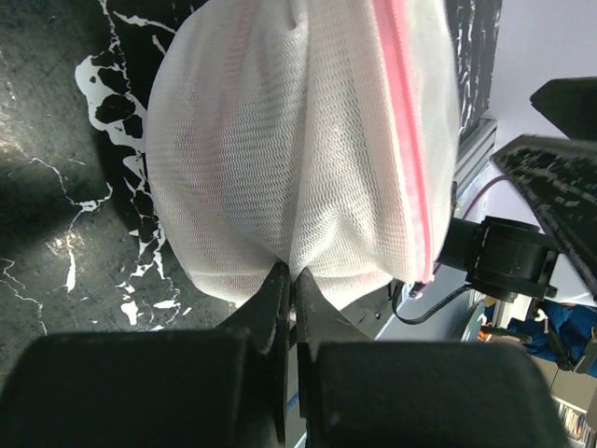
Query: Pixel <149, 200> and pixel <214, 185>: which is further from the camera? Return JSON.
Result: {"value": "pixel <149, 200>"}
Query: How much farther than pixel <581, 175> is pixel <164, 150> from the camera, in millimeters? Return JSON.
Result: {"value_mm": 24}
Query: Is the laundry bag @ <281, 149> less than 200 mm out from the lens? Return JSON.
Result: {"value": true}
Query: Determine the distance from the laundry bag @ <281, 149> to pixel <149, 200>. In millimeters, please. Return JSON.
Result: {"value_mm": 96}
